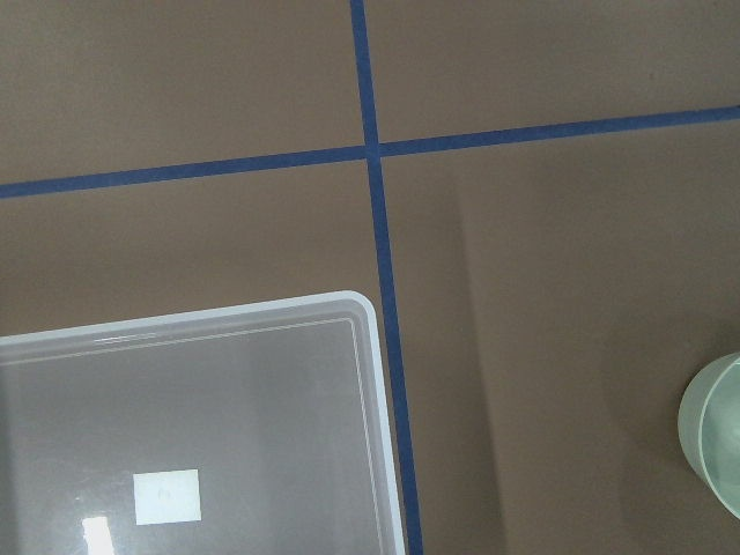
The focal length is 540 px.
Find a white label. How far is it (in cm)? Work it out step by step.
Pixel: (168, 496)
Opposite edges: (134, 500), (199, 494)
Size in pixels = sqrt((199 - 134)^2 + (500 - 494)^2) = 65 px
Actual size ≈ 4.6 cm
Distance = focal length * actual size / size in pixels = 540 * 4.6 / 65 = 38.2 cm
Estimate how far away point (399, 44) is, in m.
0.384
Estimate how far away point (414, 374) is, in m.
0.375
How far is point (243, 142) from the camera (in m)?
0.381
